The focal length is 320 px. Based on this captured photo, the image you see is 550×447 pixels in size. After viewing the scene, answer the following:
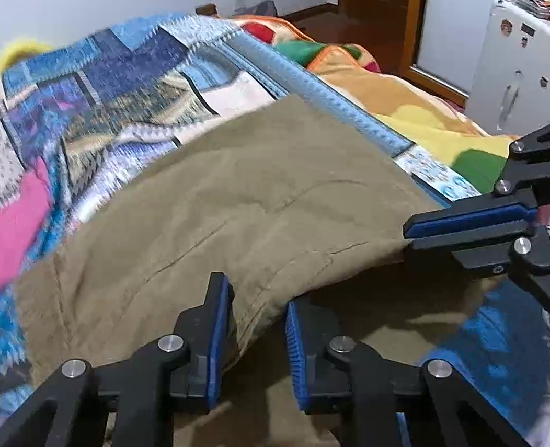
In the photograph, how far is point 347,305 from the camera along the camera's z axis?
0.171 m

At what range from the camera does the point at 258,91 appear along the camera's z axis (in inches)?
17.27

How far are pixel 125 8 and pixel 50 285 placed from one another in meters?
1.554

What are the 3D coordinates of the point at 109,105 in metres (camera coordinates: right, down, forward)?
(-0.231, -0.163, 0.383)

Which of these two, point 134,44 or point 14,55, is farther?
point 14,55

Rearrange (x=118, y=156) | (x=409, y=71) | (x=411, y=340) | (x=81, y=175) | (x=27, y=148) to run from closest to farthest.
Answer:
(x=411, y=340)
(x=118, y=156)
(x=81, y=175)
(x=27, y=148)
(x=409, y=71)

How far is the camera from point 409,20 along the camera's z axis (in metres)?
1.118

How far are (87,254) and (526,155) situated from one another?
0.241 m

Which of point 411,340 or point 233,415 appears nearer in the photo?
point 233,415

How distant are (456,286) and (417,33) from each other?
140.8 cm

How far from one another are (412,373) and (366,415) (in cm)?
2.1

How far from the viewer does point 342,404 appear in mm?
64

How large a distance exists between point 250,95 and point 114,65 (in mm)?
349

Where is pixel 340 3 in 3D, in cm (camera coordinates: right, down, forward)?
(51.8, -163.0, 195.7)

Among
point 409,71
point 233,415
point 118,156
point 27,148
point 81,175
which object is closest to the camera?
point 233,415

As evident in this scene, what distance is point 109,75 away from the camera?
0.542m

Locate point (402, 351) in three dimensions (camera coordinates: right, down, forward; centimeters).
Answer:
(6.8, 6.9, 15.3)

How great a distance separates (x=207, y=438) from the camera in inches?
4.93

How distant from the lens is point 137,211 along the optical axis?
187 mm

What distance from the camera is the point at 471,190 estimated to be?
0.986 feet

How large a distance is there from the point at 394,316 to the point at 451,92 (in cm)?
140.9

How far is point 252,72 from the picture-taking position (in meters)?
0.472
